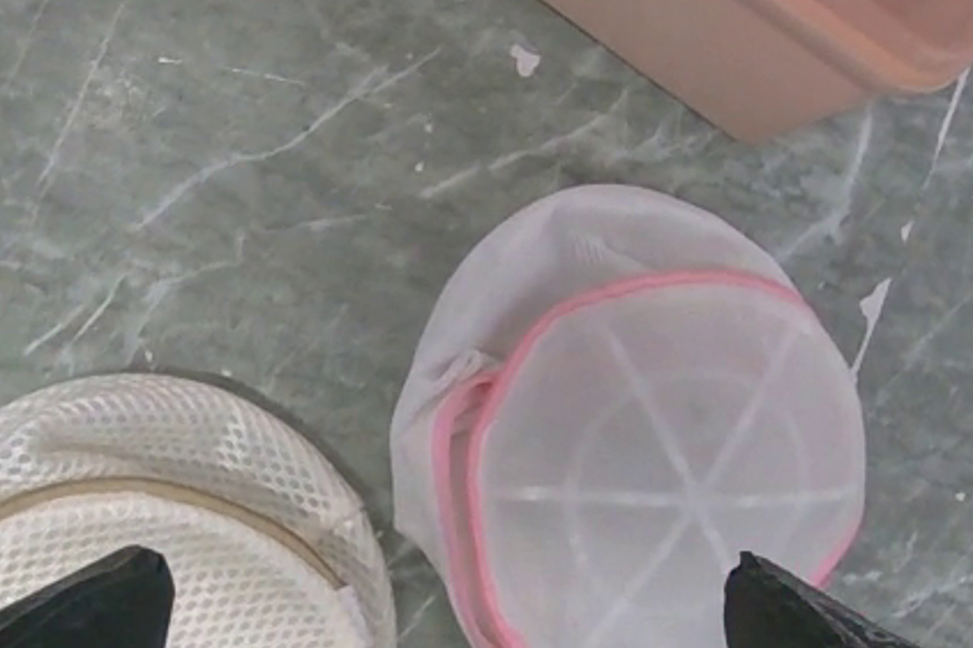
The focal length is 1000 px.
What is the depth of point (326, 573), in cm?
32.3
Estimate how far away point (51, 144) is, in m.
0.337
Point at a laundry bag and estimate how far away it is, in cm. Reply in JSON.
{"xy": [632, 439], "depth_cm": 33.7}
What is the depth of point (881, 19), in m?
0.292
